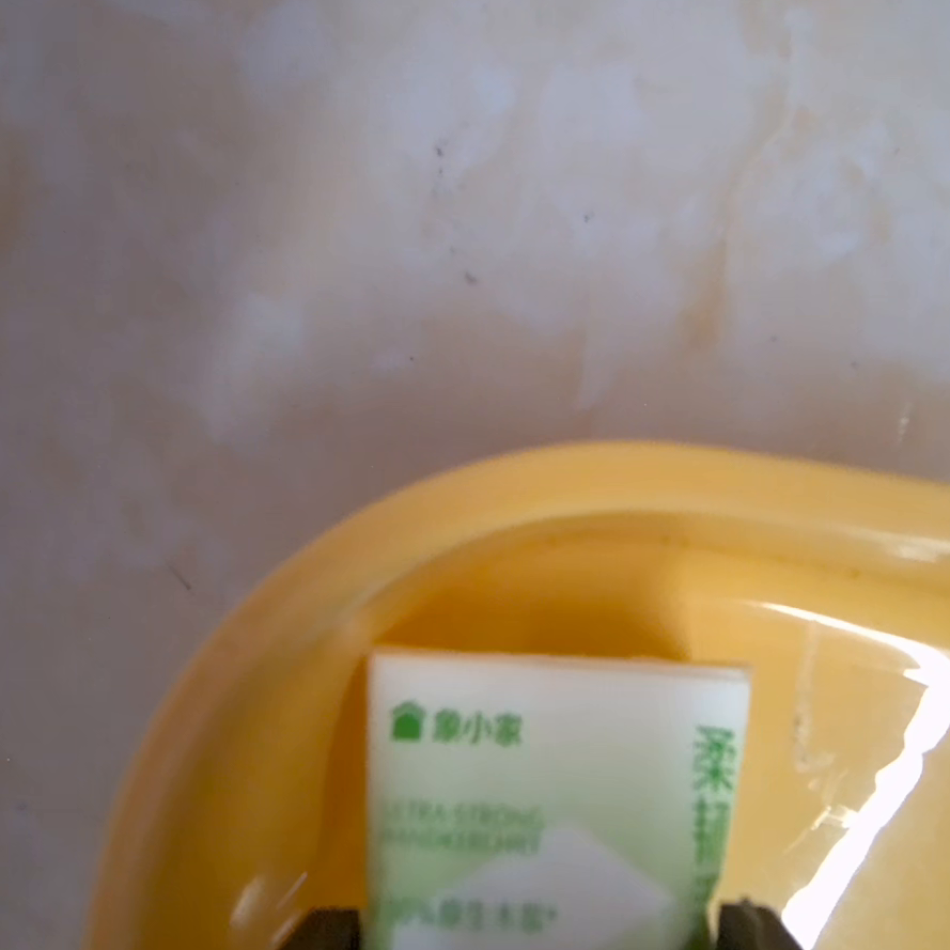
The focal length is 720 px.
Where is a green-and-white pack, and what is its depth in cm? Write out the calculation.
Pixel: (482, 896)
Edge pixels: (368, 917), (707, 935)
Size in pixels = sqrt((707 - 368)^2 + (935 - 917)^2) = 339 px
Real size: about 3.8 cm
Depth = focal length * real size / size in pixels = 720 * 3.8 / 339 = 8.1 cm
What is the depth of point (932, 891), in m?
0.12
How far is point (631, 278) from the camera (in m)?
0.12
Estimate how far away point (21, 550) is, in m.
0.13
